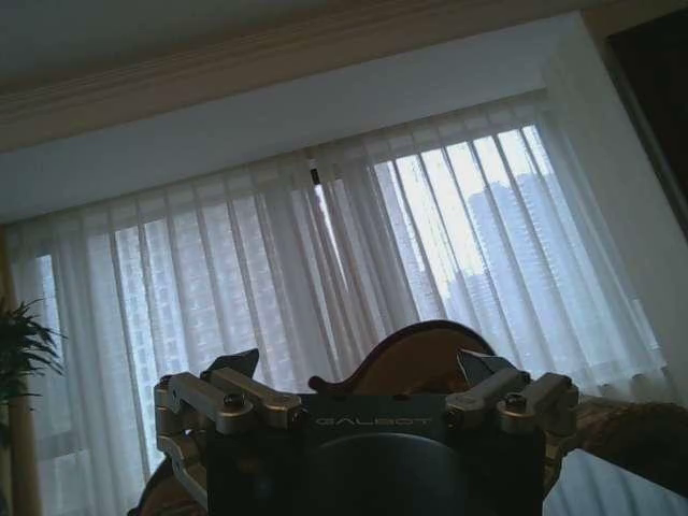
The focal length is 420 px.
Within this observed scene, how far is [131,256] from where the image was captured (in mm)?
2612

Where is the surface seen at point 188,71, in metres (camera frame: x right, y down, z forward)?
(-0.670, -0.839, 1.853)

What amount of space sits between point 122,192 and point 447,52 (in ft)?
6.470

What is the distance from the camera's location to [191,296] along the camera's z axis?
2545mm

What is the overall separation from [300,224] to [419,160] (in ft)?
2.890

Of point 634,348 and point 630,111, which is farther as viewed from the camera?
point 634,348

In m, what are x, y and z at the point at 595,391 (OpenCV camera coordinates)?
(1.414, 0.729, 2.311)

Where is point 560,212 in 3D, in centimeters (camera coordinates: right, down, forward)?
(138.5, -30.3, 262.6)

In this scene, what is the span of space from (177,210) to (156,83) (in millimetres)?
969

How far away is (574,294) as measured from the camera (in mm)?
2497

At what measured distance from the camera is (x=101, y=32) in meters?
1.660

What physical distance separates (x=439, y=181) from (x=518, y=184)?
50.4 centimetres

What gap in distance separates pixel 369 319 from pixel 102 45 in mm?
1865

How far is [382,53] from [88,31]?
3.940ft

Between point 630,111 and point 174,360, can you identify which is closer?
point 630,111

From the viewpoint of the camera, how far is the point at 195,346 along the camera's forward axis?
247.5 centimetres

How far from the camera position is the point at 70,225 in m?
2.672

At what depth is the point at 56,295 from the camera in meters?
2.585

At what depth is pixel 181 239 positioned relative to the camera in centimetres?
262.9

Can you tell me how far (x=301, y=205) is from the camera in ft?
8.768

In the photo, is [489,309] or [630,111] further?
[489,309]
